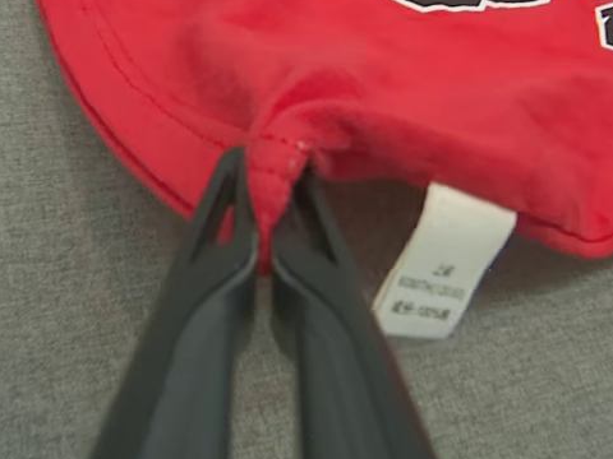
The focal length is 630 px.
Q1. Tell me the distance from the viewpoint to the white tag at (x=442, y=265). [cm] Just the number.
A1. 16.0

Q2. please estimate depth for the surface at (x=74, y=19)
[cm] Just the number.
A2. 17.9

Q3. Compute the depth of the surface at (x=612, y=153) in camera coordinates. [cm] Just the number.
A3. 20.3

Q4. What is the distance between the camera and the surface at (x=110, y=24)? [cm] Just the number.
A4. 18.2

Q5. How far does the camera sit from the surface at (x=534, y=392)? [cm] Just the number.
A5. 17.7

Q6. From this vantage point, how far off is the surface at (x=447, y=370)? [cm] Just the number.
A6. 17.1

